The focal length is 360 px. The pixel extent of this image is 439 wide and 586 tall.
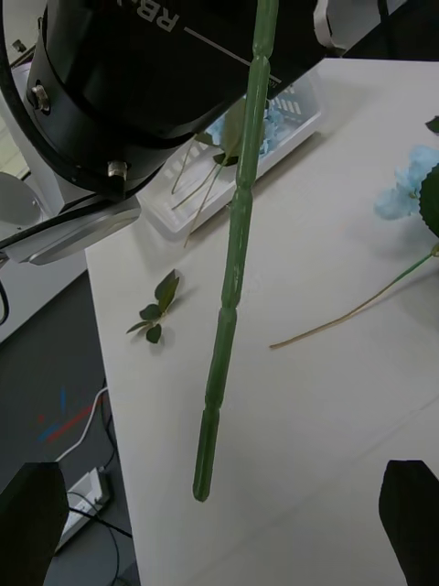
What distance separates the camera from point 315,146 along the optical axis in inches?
24.42

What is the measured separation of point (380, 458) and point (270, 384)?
130 millimetres

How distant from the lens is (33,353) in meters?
2.349

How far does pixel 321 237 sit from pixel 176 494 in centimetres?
35.8

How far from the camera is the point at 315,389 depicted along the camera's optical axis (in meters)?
0.362

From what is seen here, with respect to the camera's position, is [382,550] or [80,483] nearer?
[382,550]

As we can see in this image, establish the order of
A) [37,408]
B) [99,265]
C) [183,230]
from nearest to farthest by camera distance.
[183,230] < [99,265] < [37,408]

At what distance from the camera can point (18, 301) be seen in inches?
100.34

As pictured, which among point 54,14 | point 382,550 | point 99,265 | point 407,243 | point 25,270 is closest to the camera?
point 54,14

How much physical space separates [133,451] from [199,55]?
1.416 feet

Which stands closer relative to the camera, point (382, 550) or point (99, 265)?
point (382, 550)

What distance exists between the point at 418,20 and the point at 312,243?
2334mm

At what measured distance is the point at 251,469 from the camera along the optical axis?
0.350 metres

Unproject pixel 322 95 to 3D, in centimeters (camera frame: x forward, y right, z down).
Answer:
(59.2, 17.9, -33.0)

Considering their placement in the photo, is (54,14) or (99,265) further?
(99,265)

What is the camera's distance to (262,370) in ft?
1.347

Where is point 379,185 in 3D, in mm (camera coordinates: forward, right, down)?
(482, 222, -147)

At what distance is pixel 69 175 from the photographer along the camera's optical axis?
0.186 metres

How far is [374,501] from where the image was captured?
0.281 metres

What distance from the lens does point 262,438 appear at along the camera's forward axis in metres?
0.363

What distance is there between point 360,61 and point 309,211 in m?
0.414

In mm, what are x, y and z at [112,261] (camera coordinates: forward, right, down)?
(784, -222, -72)

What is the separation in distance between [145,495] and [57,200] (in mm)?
326
